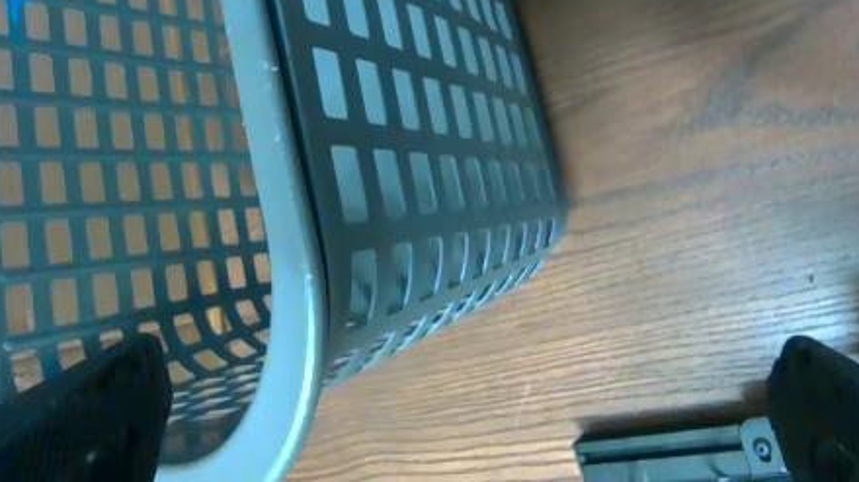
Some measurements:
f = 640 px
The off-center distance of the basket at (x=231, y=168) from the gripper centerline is 15.6 cm to the left.
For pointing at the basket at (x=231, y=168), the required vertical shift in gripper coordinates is down.
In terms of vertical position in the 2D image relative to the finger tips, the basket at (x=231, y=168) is further up.
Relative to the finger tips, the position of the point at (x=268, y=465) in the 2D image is lower.
